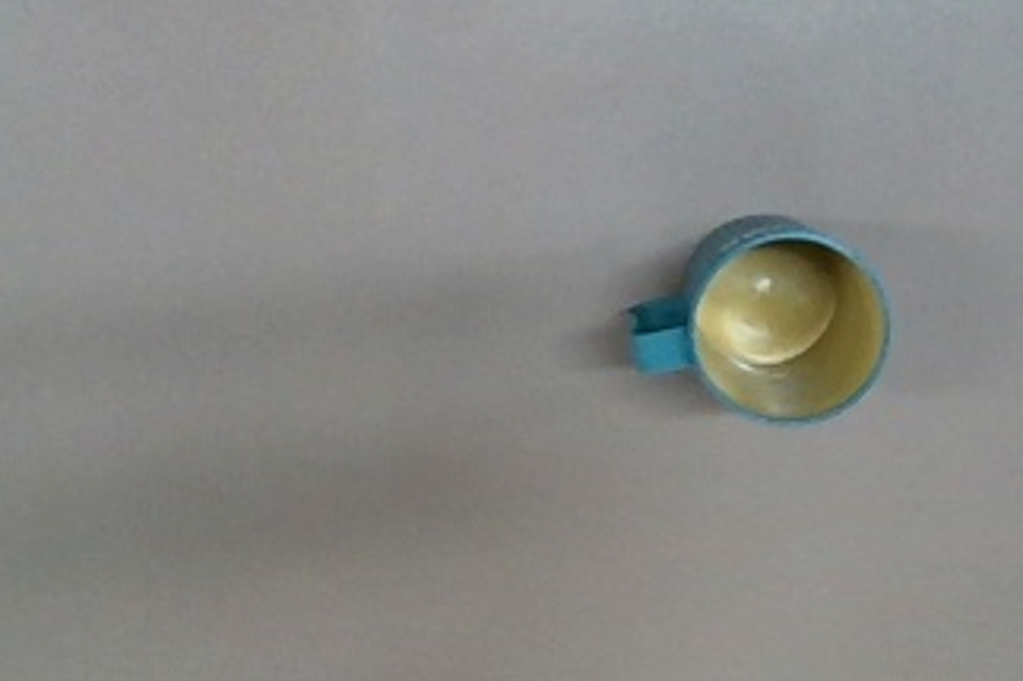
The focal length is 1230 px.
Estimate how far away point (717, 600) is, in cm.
62.1
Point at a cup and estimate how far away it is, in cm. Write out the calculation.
Position in the image: (777, 315)
Opposite edges: (684, 282), (881, 362)
Span in pixels = sqrt((881 - 684)**2 + (362 - 282)**2) = 213 px
True span ~ 9.3 cm
Distance = focal length * true span / span in pixels = 1230 * 9.3 / 213 = 53.7 cm
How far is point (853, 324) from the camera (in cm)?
55.7
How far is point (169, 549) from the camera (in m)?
0.62
